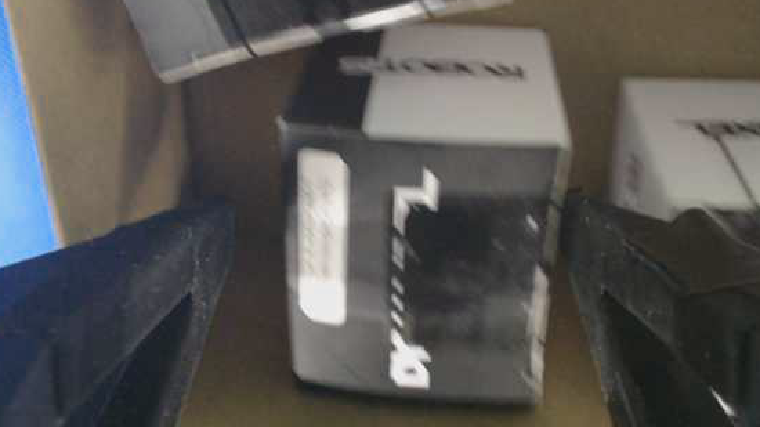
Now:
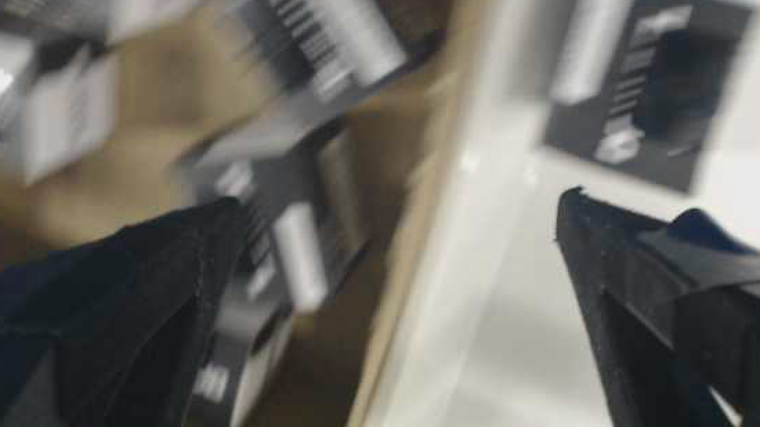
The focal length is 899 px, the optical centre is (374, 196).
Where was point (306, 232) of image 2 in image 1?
out of view
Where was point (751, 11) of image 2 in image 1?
out of view
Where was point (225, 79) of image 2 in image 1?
out of view
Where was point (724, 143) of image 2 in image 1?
out of view
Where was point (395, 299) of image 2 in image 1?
out of view
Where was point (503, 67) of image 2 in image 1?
out of view
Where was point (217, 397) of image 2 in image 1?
out of view
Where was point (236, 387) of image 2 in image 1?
out of view
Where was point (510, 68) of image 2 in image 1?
out of view
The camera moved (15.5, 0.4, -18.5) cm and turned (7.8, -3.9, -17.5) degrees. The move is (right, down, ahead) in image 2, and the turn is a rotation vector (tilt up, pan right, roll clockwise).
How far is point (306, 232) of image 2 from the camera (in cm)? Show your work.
In image 1: out of view, so can't triangulate
Depth by eye: about 30.1 cm
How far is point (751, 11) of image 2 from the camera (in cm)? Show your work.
In image 1: out of view, so can't triangulate
Depth by eye: about 23.5 cm
